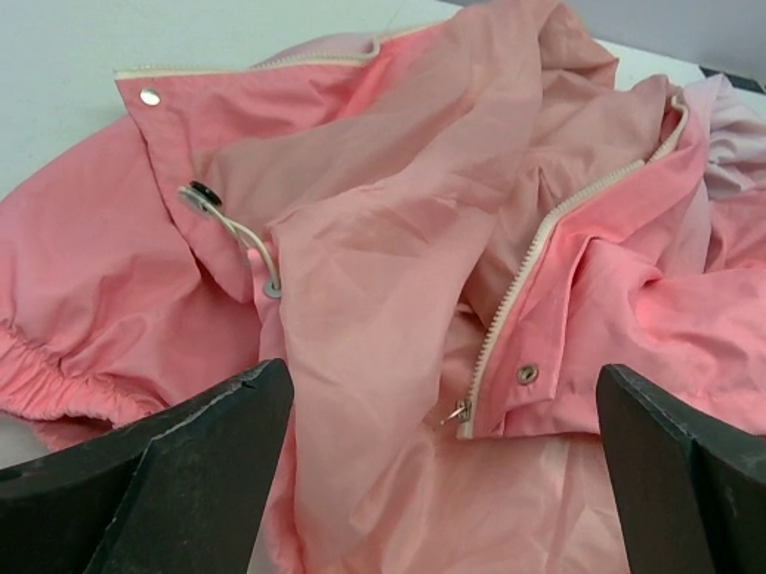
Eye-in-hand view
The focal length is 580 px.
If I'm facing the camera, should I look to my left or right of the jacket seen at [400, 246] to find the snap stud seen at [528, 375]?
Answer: left
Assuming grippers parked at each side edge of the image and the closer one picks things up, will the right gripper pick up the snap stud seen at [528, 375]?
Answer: yes
